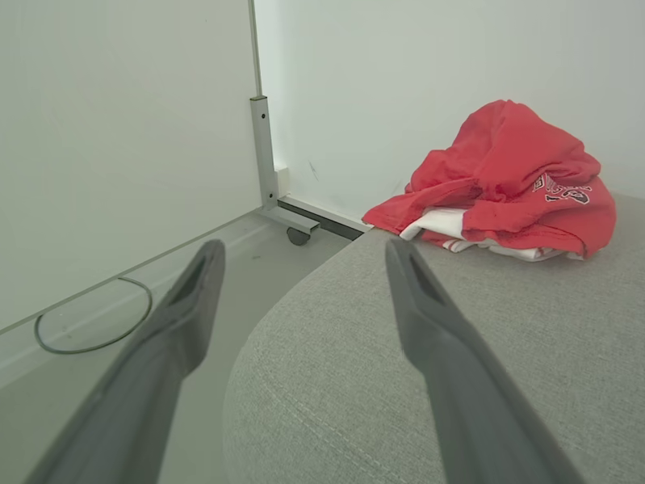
Quick one: pixel (472,292) or pixel (403,453), which is farther out from the camera?
A. pixel (403,453)
B. pixel (472,292)
Answer: B. pixel (472,292)
Quick one: pixel (41,43) or pixel (73,313), which is farther out from the camera?
A. pixel (41,43)
B. pixel (73,313)
Answer: B. pixel (73,313)
Quick one: pixel (45,386) or pixel (571,225), which is farther out from the camera?
A. pixel (45,386)
B. pixel (571,225)
Answer: A. pixel (45,386)
Estimate how far from the lens pixel (350,208) is.
A. 103.3cm
B. 209.2cm
Answer: A. 103.3cm
